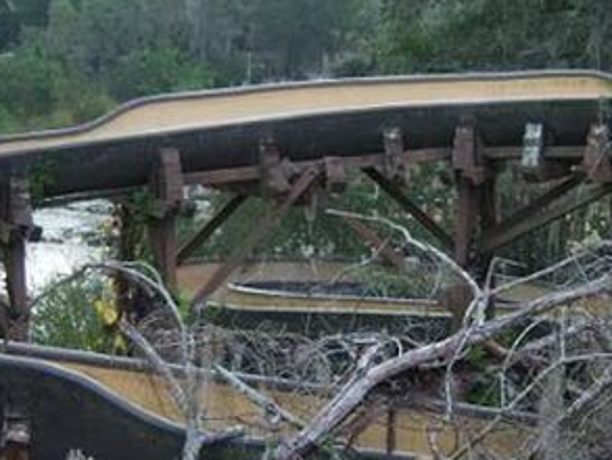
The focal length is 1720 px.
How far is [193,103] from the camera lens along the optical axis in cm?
1521

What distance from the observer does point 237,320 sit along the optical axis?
14789 millimetres

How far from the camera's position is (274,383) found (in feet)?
22.2

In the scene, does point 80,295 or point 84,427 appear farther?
point 80,295

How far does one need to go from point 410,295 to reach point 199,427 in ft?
35.9

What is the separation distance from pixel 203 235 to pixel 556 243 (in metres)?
7.22

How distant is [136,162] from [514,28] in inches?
608

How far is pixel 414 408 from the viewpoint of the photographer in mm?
6189

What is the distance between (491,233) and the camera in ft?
49.6

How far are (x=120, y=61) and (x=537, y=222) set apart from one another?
3194 cm

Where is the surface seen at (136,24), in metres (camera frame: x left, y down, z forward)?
(4.64, -5.65, 47.49)

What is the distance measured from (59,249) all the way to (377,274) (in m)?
15.6

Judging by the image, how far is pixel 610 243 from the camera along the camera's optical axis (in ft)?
21.0

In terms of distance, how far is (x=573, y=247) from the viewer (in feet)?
21.6

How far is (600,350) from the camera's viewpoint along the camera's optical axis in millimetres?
6112

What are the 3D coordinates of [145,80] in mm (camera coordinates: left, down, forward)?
(4016, -3732, 43177)

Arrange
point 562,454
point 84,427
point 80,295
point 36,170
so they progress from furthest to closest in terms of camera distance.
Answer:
point 80,295, point 36,170, point 84,427, point 562,454

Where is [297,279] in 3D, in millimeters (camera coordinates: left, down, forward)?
(101, 600, 20950)

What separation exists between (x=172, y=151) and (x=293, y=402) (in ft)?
21.2

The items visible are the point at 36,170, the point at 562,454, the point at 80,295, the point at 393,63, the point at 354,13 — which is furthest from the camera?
the point at 354,13

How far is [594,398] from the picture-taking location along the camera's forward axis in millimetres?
5718

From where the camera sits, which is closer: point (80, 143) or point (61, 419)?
point (61, 419)

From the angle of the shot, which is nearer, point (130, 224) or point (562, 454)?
point (562, 454)
